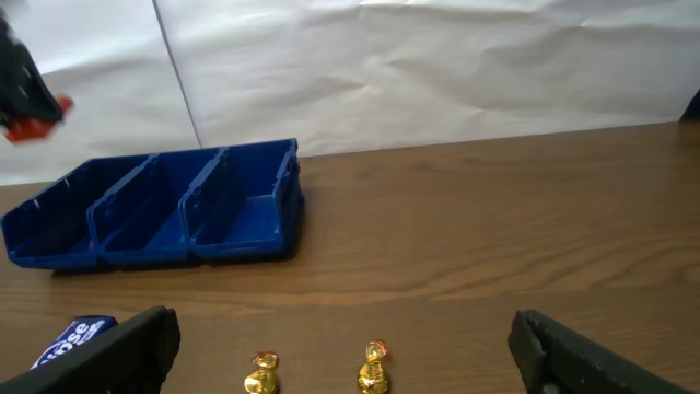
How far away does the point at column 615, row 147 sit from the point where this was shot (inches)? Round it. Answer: Approx. 21 in
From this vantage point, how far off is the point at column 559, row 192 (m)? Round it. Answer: Approx. 0.45 m
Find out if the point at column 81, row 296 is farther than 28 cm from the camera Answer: Yes
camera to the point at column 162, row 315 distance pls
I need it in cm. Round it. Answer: Approx. 9 cm
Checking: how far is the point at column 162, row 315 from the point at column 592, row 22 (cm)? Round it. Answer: Approx. 64 cm
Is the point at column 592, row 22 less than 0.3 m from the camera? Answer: No
